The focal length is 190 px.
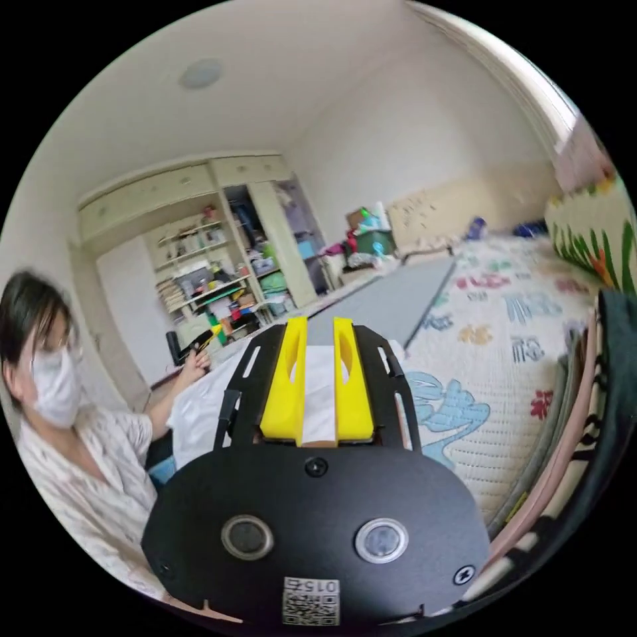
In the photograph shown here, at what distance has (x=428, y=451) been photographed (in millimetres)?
193

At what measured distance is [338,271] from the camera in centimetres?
309.0

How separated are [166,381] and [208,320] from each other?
1704 mm

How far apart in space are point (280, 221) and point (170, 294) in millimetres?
2388

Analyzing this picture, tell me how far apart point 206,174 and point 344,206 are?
2632 millimetres

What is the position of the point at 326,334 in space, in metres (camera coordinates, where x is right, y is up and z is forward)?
(0.037, -0.032, 0.656)

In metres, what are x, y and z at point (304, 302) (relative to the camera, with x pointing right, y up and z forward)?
(-0.223, 0.456, 3.697)

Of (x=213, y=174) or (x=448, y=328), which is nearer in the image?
(x=448, y=328)

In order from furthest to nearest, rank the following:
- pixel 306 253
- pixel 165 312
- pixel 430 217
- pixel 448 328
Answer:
pixel 306 253 > pixel 165 312 > pixel 430 217 > pixel 448 328

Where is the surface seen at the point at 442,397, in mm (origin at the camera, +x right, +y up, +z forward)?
(208, -119, 260)

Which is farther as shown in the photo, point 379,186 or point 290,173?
point 290,173

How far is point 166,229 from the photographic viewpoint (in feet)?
8.649

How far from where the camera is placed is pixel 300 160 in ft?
10.014

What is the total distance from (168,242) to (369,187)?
367.8 centimetres

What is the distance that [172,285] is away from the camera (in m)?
2.405

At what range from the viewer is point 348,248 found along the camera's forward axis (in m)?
2.869

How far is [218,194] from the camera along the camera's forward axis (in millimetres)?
2656

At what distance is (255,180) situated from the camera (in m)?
2.966

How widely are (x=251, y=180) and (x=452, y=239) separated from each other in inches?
140.15

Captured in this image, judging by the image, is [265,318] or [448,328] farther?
[265,318]

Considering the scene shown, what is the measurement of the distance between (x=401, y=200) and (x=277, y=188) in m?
2.597

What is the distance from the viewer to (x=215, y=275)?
3120 millimetres

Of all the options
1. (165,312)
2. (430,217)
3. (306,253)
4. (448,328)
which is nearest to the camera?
(448,328)
